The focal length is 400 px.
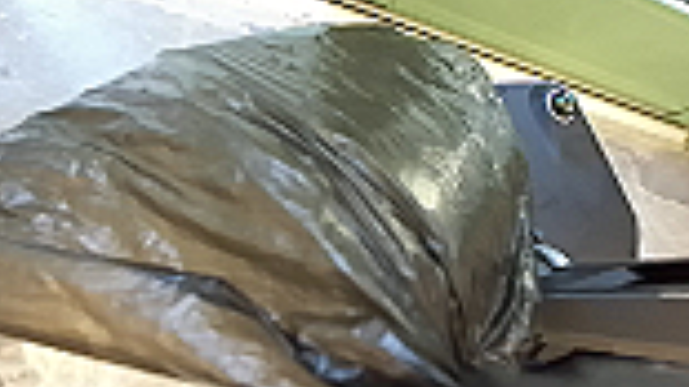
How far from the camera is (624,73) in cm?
100.1

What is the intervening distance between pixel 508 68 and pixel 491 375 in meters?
0.981

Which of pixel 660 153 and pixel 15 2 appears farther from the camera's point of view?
pixel 660 153

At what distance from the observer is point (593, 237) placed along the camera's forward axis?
1.851ft

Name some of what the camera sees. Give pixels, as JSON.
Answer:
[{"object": "trash bag", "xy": [260, 202]}]

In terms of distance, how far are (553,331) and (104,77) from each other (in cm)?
79.9

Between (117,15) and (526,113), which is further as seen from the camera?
(117,15)

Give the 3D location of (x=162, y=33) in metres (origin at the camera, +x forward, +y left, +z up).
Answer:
(0.781, 0.350, 0.309)

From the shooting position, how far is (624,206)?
1.965 ft

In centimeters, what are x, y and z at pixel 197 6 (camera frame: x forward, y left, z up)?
(81.3, 29.4, 37.6)

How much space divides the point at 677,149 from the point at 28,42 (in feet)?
5.314

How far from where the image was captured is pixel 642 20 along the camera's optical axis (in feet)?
2.781

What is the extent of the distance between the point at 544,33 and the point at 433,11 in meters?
0.264

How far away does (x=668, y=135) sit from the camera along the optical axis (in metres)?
1.145

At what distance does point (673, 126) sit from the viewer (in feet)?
3.746

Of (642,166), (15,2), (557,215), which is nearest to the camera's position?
(557,215)

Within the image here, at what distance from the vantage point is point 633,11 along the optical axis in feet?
2.721

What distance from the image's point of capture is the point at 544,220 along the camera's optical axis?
0.551m
